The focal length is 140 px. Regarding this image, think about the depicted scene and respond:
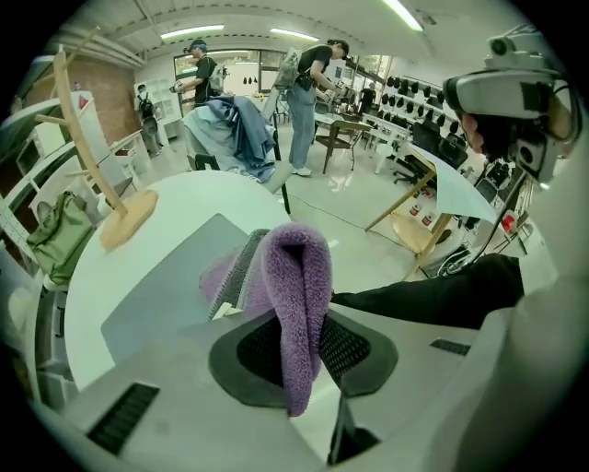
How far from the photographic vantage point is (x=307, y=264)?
0.263ft

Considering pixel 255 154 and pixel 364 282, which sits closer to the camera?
pixel 255 154

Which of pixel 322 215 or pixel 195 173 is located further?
pixel 322 215

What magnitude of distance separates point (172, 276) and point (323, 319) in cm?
15.5

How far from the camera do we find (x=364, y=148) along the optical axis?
277.3 centimetres

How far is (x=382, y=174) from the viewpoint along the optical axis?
1942 mm

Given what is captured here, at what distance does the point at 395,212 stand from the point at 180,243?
1.133 metres

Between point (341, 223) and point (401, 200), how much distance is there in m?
0.501

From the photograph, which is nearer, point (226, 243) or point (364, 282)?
point (226, 243)

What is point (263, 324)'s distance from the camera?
0.067 metres

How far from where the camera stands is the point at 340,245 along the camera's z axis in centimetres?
100.0

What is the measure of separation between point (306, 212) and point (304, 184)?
0.451 metres

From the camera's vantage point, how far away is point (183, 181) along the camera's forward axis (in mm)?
249

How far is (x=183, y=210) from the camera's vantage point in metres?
0.195

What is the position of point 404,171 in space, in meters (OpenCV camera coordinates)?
(2.126, -1.276, 2.232)

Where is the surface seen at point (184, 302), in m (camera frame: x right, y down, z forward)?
(-0.109, 0.064, 0.104)

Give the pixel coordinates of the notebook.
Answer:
(162,291)

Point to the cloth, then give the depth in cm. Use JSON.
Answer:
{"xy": [299, 277], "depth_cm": 7.9}

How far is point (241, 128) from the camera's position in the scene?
58.2cm
